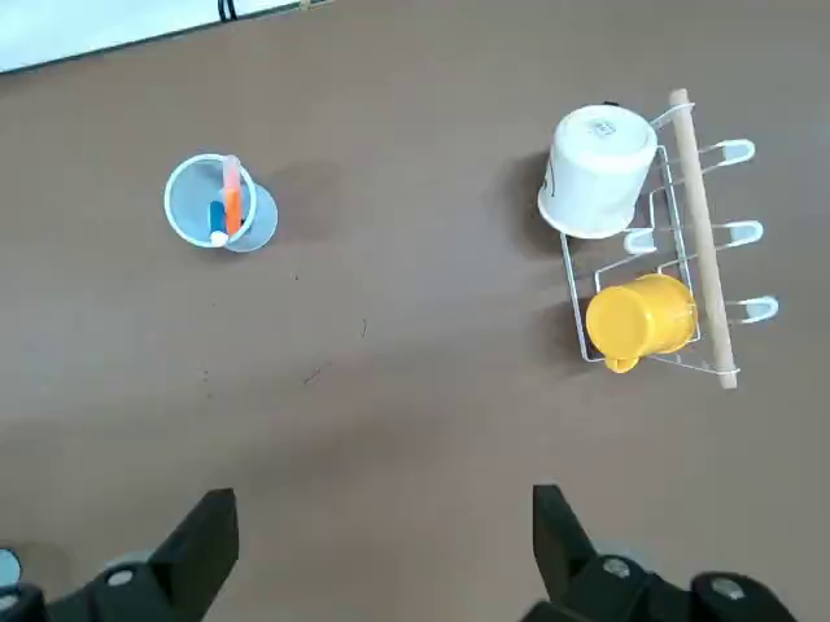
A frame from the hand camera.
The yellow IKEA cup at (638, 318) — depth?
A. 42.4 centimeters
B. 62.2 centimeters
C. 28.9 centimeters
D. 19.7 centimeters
A. 42.4 centimeters
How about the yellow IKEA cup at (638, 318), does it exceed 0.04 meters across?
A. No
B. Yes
B. Yes
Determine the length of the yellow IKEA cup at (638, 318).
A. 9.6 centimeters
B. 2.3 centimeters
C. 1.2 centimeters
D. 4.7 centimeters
A. 9.6 centimeters
